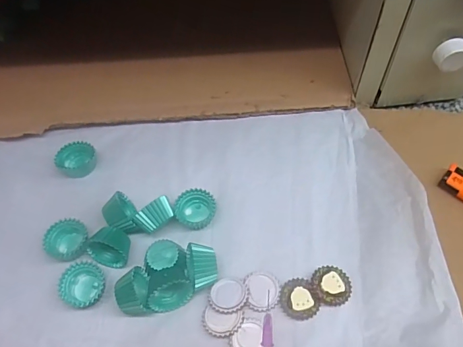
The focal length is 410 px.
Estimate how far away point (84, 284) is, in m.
0.298
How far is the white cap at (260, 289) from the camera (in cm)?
30.0
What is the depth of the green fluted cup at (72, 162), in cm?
36.3
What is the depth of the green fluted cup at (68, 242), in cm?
32.5
